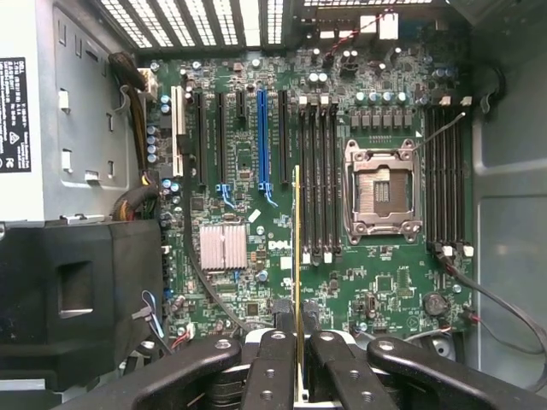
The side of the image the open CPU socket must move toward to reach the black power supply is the left.
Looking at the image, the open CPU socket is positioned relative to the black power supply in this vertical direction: up.
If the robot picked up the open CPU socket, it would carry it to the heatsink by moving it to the left in the frame.
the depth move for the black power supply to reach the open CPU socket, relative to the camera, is farther
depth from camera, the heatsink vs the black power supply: farther
